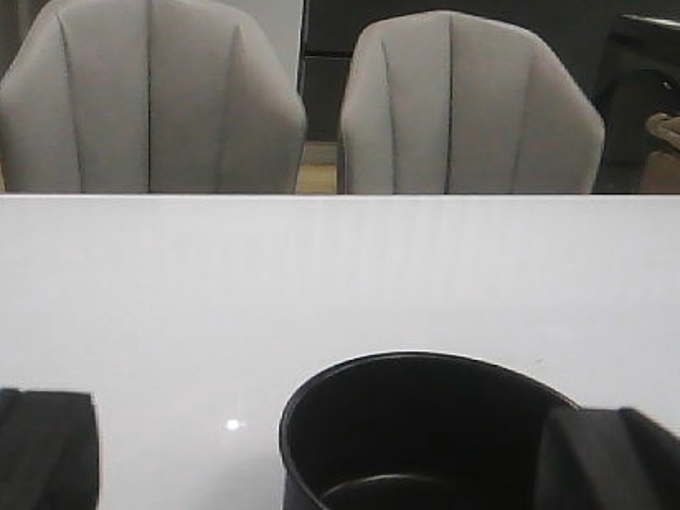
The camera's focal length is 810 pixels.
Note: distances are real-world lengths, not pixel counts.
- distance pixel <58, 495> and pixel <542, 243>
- 33.2 inches.
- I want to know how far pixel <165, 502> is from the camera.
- 18.2 inches.
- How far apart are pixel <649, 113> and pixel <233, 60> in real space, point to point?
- 51.8 inches.
